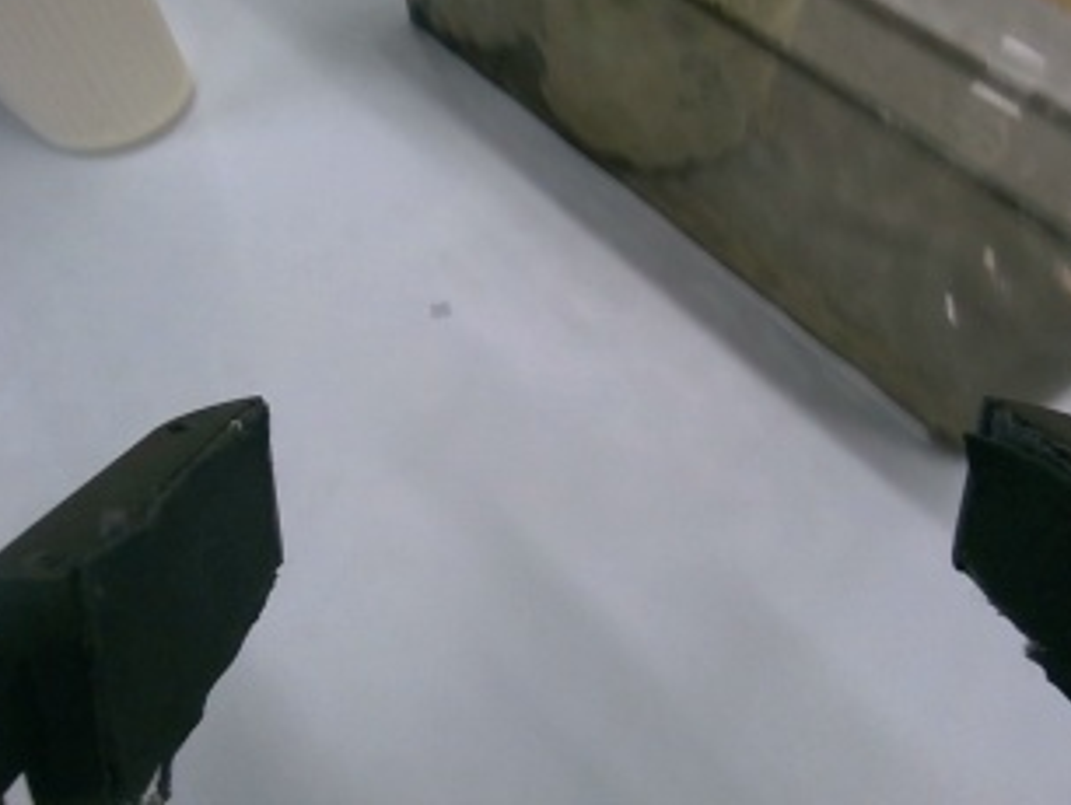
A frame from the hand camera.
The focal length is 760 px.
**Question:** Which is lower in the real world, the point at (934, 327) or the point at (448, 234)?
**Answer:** point at (448, 234)

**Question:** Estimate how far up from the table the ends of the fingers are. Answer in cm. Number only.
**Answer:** 8.6

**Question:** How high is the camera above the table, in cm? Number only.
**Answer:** 18.7

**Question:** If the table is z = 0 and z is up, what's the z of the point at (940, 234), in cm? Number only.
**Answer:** 6.1

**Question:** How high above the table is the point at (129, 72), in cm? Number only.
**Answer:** 2.4

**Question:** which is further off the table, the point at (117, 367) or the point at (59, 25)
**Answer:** point at (59, 25)

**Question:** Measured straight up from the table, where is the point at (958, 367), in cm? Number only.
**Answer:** 3.1

